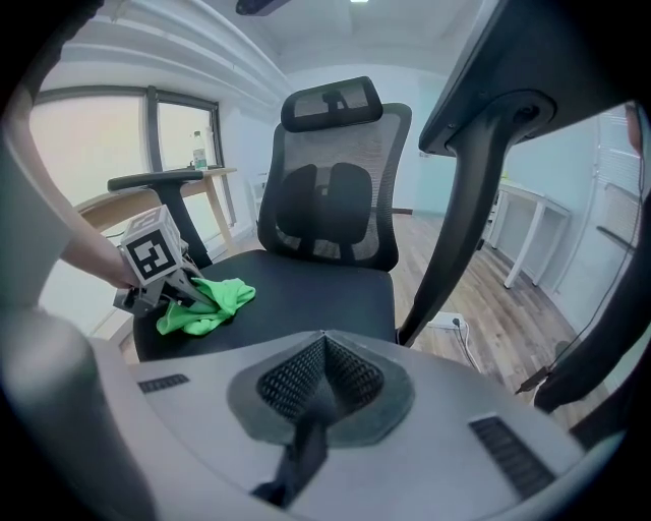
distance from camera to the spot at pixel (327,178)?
17.3 inches

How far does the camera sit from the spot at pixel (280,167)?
19.9 inches

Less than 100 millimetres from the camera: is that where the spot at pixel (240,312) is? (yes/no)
no

